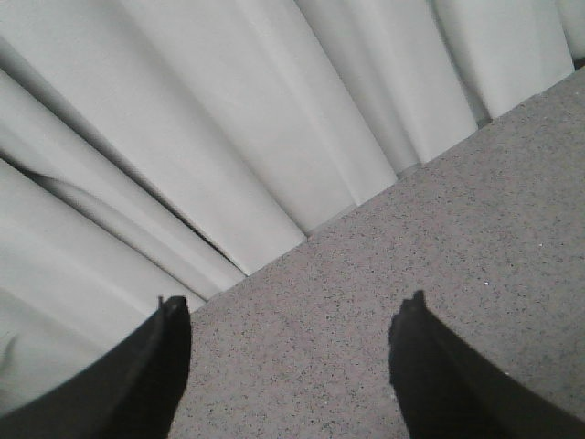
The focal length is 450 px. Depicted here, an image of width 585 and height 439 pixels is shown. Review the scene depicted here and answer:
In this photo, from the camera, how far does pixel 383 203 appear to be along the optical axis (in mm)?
634

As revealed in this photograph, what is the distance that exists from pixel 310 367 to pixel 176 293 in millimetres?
222

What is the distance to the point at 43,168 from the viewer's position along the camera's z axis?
48.2 cm

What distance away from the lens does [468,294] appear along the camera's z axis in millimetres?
497

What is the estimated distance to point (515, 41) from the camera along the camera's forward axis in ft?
1.853

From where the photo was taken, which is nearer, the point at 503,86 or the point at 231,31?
the point at 231,31

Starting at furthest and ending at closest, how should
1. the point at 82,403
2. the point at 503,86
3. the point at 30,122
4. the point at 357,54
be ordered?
the point at 503,86, the point at 357,54, the point at 30,122, the point at 82,403

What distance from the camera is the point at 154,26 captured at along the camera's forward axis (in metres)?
0.453

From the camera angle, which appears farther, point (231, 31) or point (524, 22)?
point (524, 22)

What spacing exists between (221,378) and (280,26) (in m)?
0.422

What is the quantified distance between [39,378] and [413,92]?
636 millimetres

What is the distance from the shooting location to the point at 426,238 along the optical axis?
0.567 meters

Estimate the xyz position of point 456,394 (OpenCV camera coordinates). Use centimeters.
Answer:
(2.8, 3.3, 7.9)

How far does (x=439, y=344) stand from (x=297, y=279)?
533 millimetres

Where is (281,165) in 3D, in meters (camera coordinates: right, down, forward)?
(-0.016, -0.048, 0.594)

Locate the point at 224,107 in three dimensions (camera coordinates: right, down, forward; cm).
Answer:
(-8.1, -11.0, 53.1)

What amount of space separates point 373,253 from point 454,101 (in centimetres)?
22.9

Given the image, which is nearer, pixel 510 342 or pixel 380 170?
pixel 510 342

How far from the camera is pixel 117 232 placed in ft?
1.836

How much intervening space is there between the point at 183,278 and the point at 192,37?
1.061ft

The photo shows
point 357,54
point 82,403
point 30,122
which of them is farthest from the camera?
point 357,54

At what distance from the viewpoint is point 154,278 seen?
0.604m

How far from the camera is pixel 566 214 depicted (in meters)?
0.505
